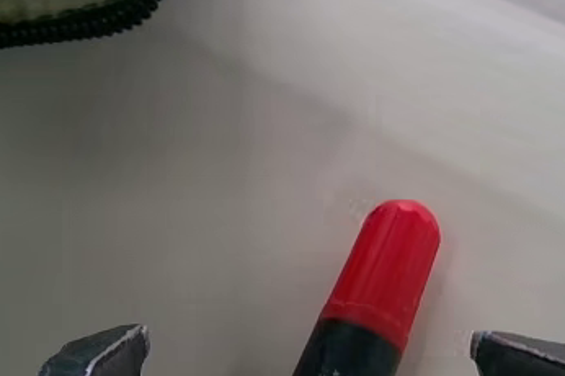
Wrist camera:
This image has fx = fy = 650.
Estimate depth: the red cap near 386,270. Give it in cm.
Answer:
Somewhere near 13 centimetres.
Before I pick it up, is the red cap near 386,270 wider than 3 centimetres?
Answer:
no
